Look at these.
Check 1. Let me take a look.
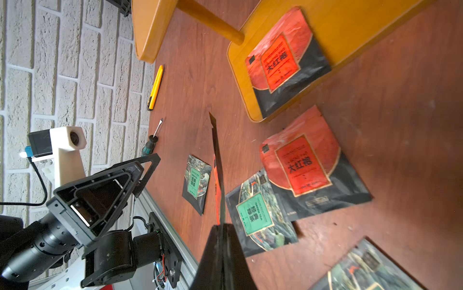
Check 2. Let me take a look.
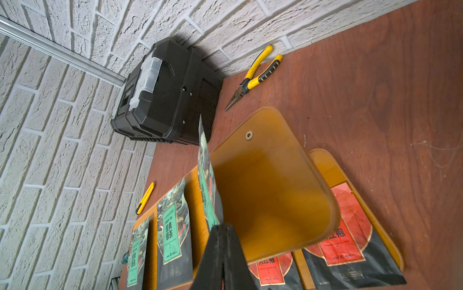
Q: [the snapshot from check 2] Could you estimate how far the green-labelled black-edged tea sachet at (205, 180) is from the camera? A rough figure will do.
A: 12 cm
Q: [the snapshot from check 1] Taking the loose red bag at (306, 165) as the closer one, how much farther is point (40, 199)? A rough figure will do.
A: 33 cm
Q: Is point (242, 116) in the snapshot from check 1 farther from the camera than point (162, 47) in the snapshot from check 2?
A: No
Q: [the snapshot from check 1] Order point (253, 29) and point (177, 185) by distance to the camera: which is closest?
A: Point (253, 29)
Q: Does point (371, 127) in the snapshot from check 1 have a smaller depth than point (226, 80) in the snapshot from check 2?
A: Yes
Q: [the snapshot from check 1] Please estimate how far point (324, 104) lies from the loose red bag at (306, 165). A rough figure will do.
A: 6 cm
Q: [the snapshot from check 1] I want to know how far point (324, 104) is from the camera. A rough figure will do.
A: 16 cm
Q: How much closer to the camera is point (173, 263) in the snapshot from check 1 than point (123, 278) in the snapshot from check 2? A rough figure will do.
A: 26 cm
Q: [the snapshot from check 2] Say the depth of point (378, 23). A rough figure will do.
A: 22 cm
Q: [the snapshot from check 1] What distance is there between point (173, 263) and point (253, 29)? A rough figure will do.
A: 43 cm
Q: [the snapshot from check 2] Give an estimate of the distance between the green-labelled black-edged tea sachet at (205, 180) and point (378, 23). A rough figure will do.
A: 30 cm
